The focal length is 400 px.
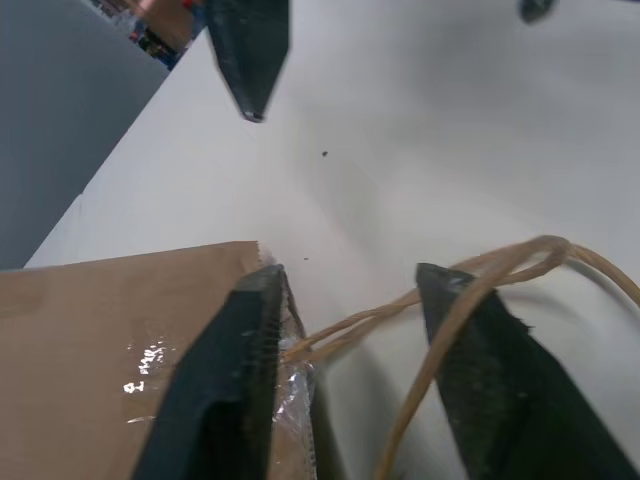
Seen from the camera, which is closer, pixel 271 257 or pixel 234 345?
pixel 234 345

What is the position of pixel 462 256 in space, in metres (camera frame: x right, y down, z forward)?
(0.046, 0.004, 0.126)

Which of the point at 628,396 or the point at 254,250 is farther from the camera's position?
the point at 254,250

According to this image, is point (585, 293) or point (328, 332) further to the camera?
point (328, 332)

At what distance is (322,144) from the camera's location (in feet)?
0.680

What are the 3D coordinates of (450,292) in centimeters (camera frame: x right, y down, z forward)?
(2.7, 1.0, 8.2)

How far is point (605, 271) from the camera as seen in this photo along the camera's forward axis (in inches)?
3.92

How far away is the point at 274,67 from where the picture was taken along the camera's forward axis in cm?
11.8

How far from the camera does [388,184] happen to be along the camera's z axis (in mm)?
165

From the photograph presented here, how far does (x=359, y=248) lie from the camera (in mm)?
159

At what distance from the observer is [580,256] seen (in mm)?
104

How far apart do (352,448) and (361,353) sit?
0.030m

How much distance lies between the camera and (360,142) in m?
0.188

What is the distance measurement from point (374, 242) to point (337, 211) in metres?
0.030

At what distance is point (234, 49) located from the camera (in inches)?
4.32

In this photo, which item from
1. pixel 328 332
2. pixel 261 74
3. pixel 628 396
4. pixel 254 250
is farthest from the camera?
pixel 254 250

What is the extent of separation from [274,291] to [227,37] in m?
0.074

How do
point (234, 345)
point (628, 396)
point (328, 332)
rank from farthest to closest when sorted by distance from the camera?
point (328, 332), point (628, 396), point (234, 345)

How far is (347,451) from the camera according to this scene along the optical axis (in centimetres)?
12.4

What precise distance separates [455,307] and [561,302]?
0.047 meters

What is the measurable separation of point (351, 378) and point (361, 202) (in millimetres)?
73

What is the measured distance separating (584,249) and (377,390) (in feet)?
0.241

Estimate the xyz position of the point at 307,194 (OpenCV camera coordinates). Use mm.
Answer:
(-6, -24, 197)
